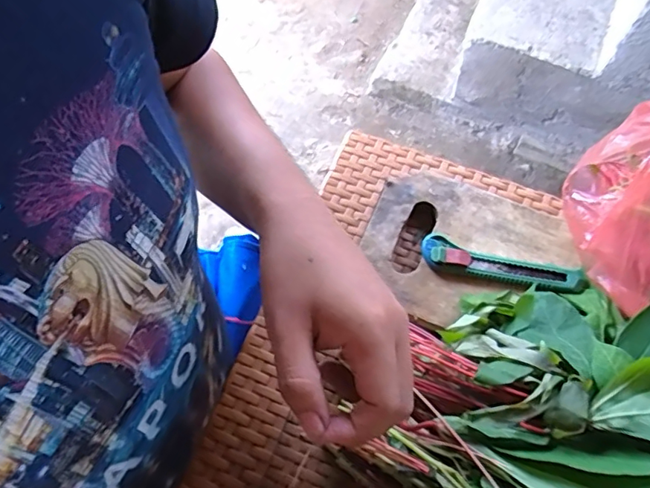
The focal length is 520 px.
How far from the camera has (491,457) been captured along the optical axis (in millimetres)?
339

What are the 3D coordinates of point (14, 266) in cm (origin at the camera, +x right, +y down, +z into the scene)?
(-12.2, 0.9, 20.5)

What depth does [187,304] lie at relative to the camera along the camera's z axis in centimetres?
32.0

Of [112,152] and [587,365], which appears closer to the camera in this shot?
[112,152]

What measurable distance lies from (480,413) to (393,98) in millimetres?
1357

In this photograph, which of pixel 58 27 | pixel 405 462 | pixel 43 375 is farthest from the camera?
pixel 405 462

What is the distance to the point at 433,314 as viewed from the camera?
1.504 ft

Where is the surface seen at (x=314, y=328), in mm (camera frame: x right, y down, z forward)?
(-6, 48, 295)

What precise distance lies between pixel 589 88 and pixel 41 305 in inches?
55.39

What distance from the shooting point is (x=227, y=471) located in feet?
1.309

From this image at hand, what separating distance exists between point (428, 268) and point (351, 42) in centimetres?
147.4

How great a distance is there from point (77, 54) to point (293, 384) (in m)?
0.189

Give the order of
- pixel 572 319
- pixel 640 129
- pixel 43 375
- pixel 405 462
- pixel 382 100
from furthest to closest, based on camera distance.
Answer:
pixel 382 100 → pixel 572 319 → pixel 640 129 → pixel 405 462 → pixel 43 375

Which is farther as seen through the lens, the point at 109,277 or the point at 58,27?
the point at 109,277

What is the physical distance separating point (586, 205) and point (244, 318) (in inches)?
13.43

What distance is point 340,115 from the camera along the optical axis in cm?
157.1

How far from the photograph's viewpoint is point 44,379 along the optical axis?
0.764 ft

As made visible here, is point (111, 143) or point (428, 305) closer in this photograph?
point (111, 143)

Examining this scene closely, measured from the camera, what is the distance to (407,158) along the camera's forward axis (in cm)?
55.0

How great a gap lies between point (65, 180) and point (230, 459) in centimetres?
27.1

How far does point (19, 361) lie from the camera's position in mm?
219

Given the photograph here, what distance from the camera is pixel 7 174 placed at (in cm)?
19.5

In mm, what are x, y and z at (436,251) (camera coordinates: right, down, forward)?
(101, 7, 469)
